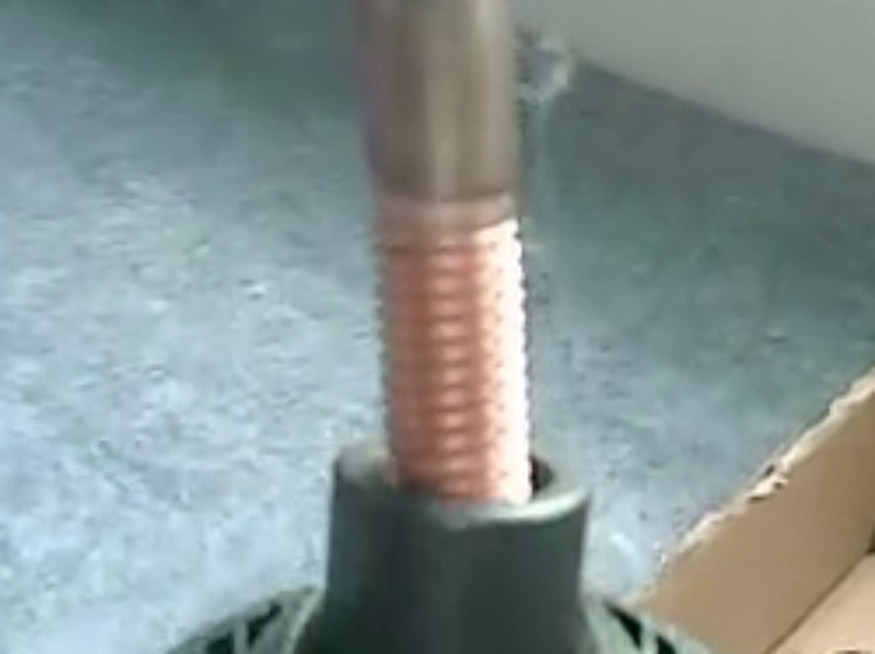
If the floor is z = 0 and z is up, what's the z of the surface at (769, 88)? It's 1.6 centimetres up.
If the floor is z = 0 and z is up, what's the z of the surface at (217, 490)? It's 0.0 centimetres up.
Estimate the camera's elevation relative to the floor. The camera is at 22.4 centimetres.
